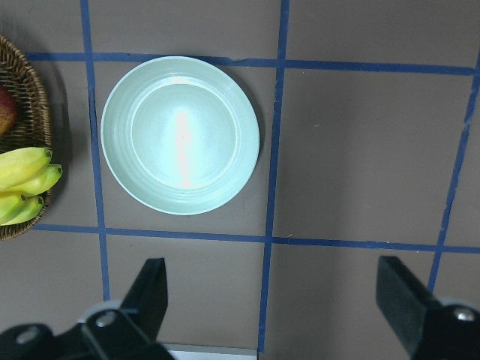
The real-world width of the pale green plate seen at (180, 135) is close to 19.7 centimeters.
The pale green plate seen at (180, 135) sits 45.1 centimeters from the camera.
